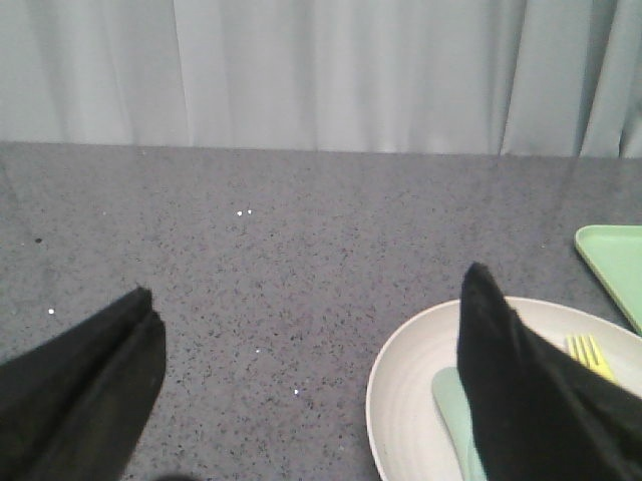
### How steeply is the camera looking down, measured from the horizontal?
34 deg

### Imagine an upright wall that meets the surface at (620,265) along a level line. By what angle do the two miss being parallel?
89 deg

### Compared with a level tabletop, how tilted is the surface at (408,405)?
22 deg

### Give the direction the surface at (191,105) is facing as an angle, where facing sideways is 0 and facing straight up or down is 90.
0 deg

